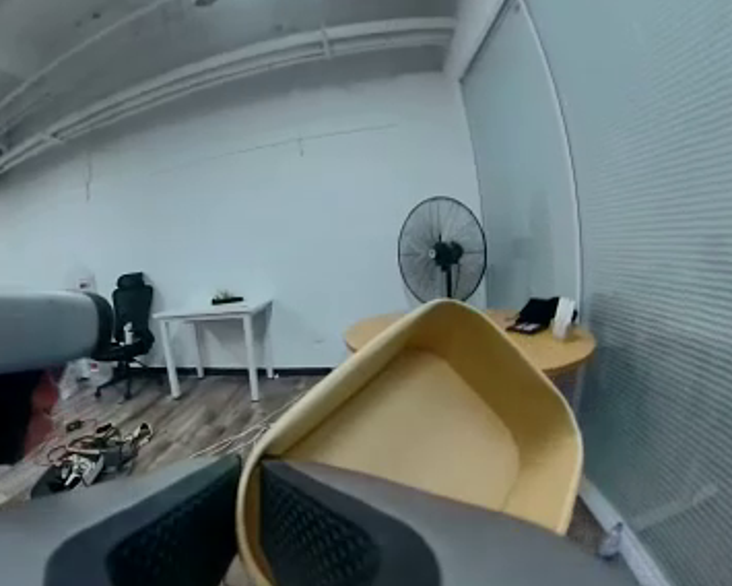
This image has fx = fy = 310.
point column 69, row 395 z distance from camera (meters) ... 2.0
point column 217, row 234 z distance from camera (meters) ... 2.6
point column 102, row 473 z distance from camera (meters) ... 1.1
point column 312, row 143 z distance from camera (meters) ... 2.6
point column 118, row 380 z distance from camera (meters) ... 2.4
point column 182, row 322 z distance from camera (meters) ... 2.7
